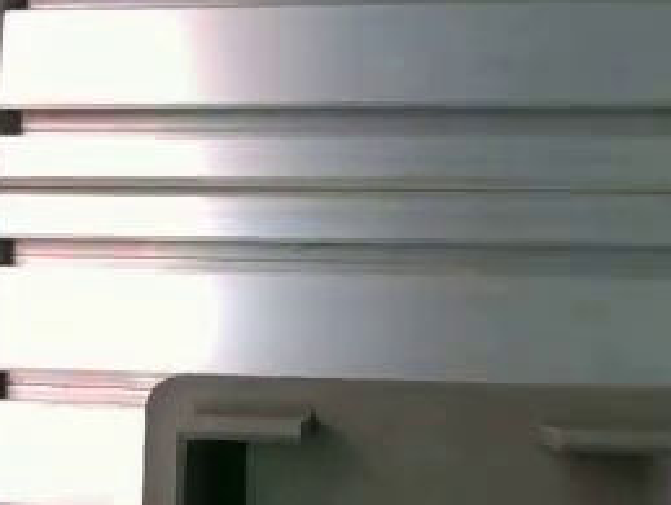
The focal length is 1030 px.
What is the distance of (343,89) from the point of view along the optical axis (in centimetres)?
29.5

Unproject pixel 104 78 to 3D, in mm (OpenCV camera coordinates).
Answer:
(-69, -52, 298)

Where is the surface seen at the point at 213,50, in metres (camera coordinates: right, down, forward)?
(-0.036, -0.059, 0.297)

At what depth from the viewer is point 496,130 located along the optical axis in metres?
0.29

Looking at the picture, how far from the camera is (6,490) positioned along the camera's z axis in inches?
11.39

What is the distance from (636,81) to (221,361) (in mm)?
139

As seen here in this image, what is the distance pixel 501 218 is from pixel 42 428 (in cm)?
14.3

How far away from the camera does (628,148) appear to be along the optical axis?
0.29 meters

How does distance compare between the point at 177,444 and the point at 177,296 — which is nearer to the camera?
the point at 177,444

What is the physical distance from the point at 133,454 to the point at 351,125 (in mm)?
112

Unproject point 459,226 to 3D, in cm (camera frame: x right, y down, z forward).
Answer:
(3.4, -0.7, 29.1)

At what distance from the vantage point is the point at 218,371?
0.29 metres

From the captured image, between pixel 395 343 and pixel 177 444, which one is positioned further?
pixel 395 343

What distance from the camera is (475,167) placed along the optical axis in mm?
293

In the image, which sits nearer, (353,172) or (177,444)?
(177,444)

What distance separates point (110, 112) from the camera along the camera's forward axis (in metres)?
0.30

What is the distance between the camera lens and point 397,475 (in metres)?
0.28

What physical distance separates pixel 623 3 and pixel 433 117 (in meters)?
0.06

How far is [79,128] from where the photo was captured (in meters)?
0.30

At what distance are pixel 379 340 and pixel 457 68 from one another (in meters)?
0.08
